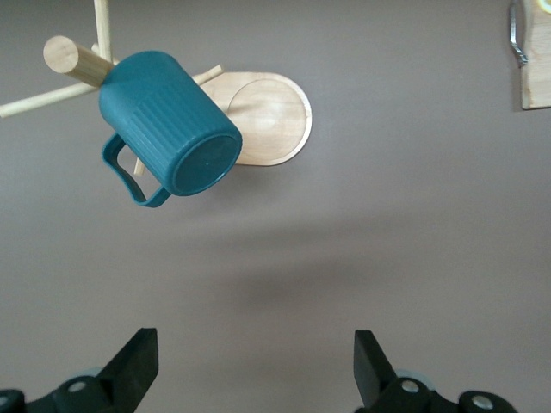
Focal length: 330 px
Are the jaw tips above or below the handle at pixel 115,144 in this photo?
below
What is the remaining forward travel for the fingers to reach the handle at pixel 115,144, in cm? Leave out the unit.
14.3
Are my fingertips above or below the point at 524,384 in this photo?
above
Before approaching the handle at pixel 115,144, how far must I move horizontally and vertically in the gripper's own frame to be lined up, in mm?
135 left, 110 up
